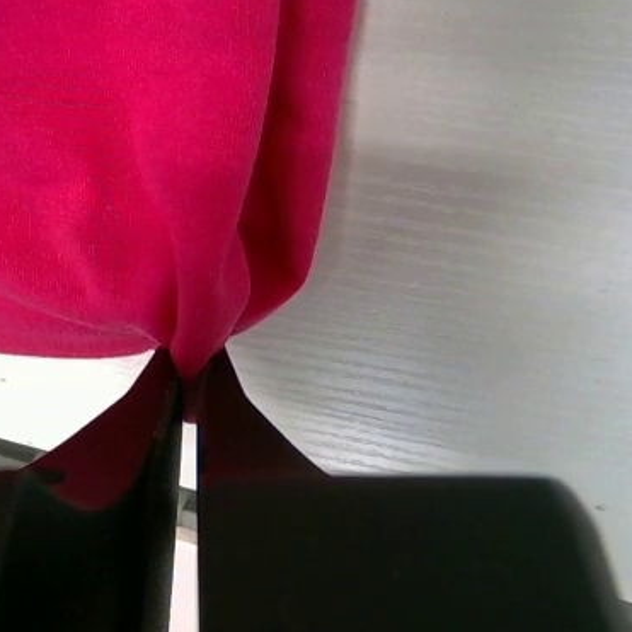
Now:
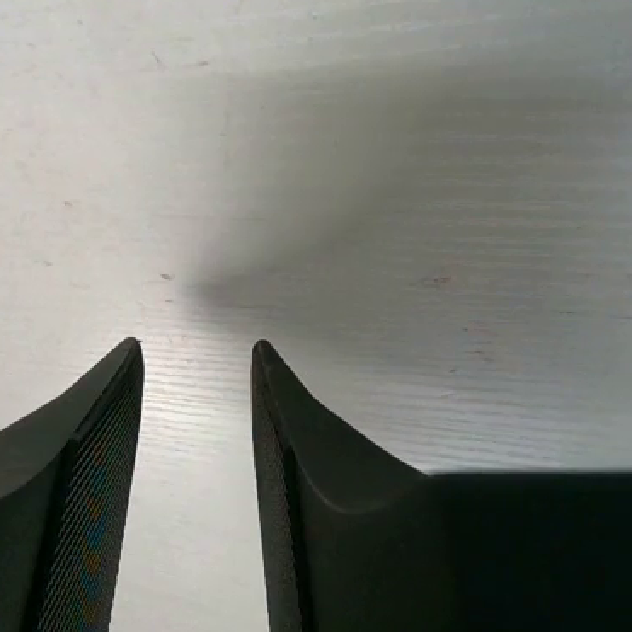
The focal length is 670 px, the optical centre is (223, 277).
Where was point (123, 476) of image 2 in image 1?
on the gripper
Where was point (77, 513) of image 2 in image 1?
on the gripper
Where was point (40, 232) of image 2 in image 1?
out of view
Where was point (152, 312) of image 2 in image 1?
out of view
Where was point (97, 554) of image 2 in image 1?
on the gripper
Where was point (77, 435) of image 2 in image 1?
on the gripper
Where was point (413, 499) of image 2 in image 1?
on the gripper
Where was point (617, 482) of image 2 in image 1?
on the gripper
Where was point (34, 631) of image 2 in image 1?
on the gripper
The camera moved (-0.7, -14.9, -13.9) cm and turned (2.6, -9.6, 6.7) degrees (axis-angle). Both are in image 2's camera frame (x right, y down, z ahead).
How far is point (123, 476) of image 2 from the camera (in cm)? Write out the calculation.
Same point in image 1: it moves with the camera, so can't triangulate
Estimated depth ≈ 12.1 cm
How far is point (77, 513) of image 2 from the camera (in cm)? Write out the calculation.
Same point in image 1: it moves with the camera, so can't triangulate
Estimated depth ≈ 8.1 cm
